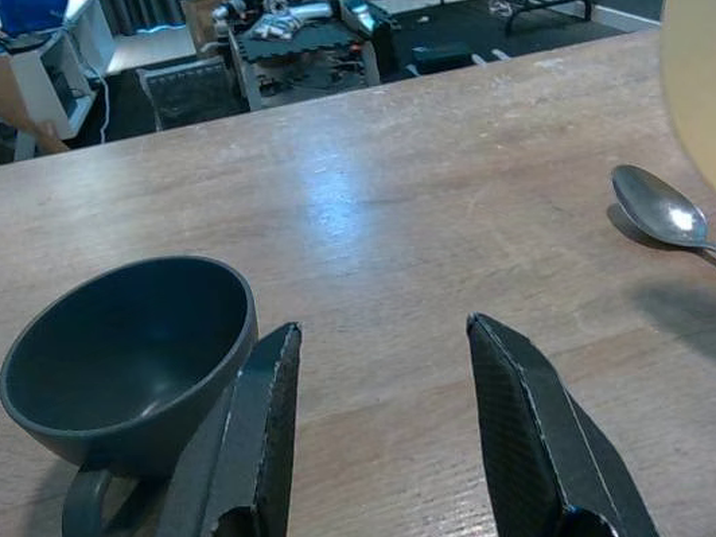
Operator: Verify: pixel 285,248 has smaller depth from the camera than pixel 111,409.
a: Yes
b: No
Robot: b
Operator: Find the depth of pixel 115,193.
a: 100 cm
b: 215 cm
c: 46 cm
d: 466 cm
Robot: c
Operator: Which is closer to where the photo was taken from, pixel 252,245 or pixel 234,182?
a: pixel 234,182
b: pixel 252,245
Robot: b
